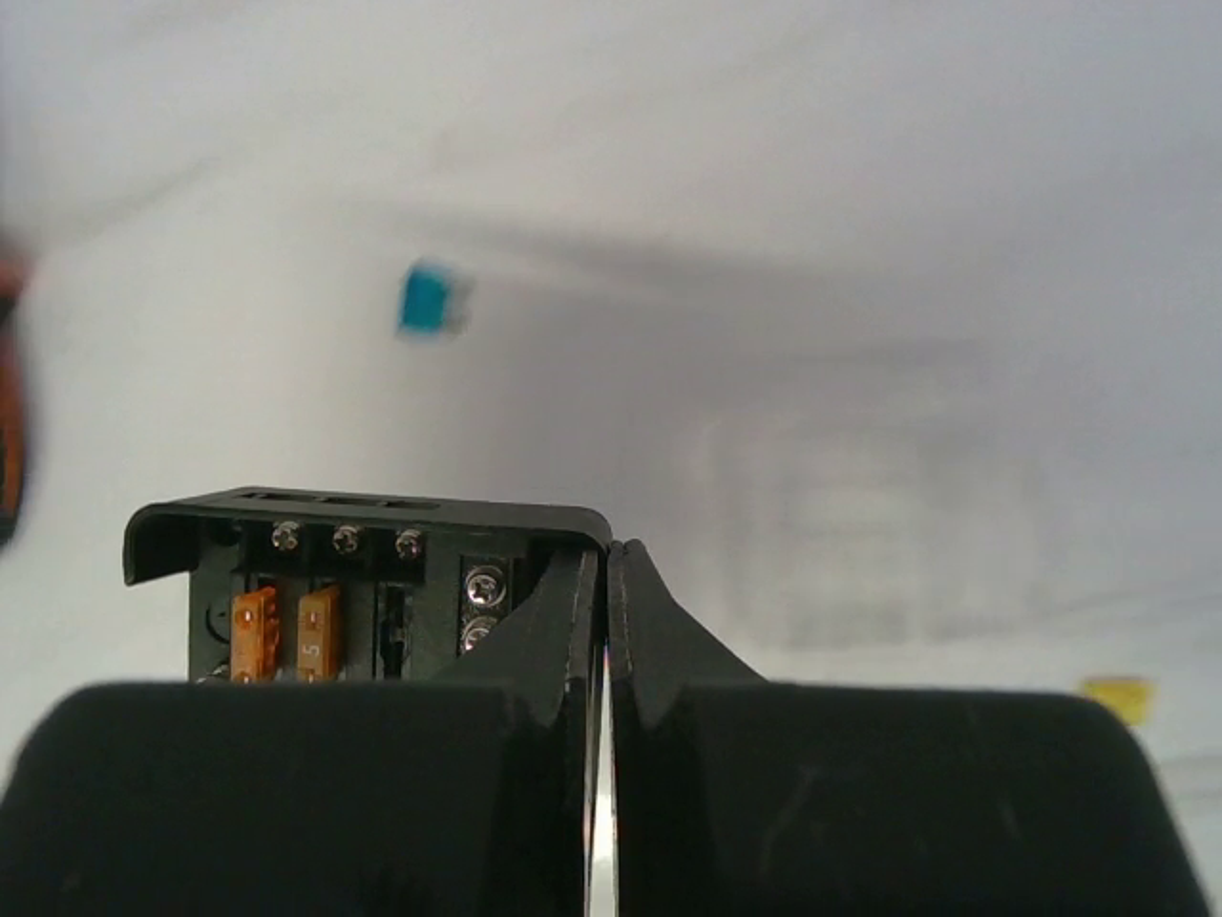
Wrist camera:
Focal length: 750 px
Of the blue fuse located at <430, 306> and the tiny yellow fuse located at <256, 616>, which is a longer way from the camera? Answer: the blue fuse
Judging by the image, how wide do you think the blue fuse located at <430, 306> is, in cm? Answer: approximately 2.0 cm
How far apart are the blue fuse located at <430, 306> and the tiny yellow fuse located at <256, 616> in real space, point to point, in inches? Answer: approximately 4.8 in
